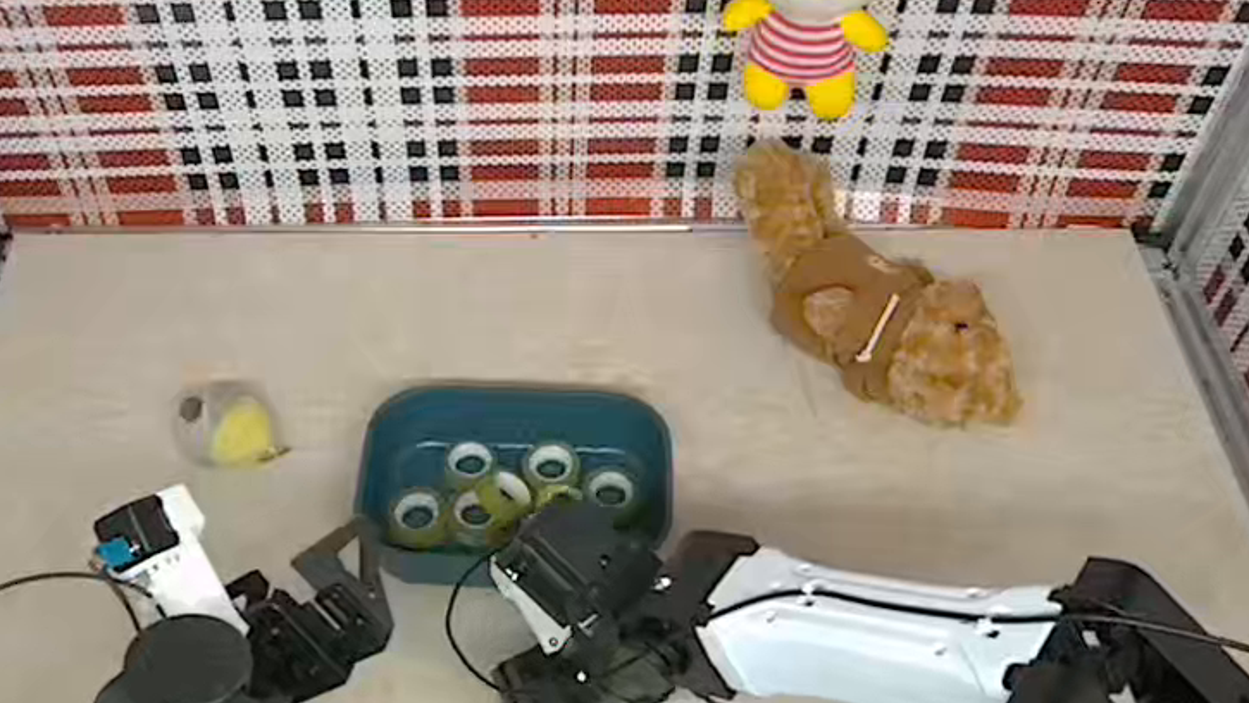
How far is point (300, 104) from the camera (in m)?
1.19
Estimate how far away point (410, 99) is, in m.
1.19
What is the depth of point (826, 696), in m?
0.61
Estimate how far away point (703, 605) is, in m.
0.64
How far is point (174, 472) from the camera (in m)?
1.06
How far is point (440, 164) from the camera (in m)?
1.25
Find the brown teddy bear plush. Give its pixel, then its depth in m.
(905, 338), 1.043 m
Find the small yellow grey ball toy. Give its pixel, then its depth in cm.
(236, 424), 102.8 cm
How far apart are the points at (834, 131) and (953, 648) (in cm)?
77.1
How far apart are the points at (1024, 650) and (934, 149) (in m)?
0.80
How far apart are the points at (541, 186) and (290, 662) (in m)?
0.70
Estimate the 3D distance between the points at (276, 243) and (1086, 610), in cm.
92.1
